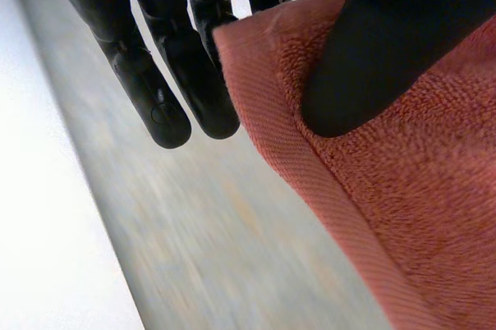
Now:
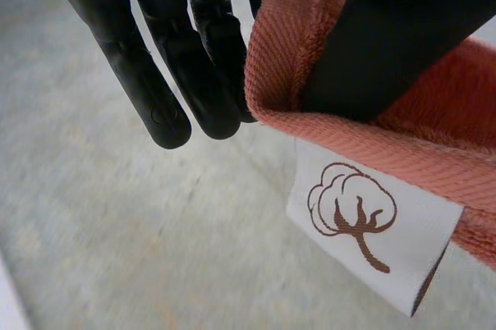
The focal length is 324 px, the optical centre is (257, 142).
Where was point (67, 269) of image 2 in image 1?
[133, 156]
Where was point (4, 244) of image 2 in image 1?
[76, 134]
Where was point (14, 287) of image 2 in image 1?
[86, 174]
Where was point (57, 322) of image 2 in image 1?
[124, 207]
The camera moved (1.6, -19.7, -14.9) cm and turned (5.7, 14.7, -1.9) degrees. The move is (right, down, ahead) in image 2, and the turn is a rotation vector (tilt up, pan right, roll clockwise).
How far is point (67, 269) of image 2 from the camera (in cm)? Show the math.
Same point in image 1: (133, 156)
Lens distortion: small
Without the rotation = (133, 156) rotated by (-5.7, -14.7, 1.9) degrees = (22, 187)
Disparity in y = 187 - 269 = -82 px
Pixels from centre = 187 - 142 = 45 px
Depth = (focal length · move down - pixels from centre · move ahead) / disparity = (324 · (-19.7) - 45 · (-14.9)) / (-82) = (-6382.8 - (-670.5)) / (-82) = -5712.3 / (-82) = 69.7 cm
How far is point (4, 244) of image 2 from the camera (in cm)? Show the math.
Same point in image 1: (76, 134)
Lens distortion: small
Without the rotation = (76, 134) rotated by (-5.7, -14.7, 1.9) degrees = (-55, 159)
Disparity in y = 159 - 244 = -85 px
Pixels from centre = 159 - 142 = 17 px
Depth = (focal length · move down - pixels from centre · move ahead) / disparity = (324 · (-19.7) - 17 · (-14.9)) / (-85) = (-6382.8 - (-253.3)) / (-85) = -6129.5 / (-85) = 72.1 cm
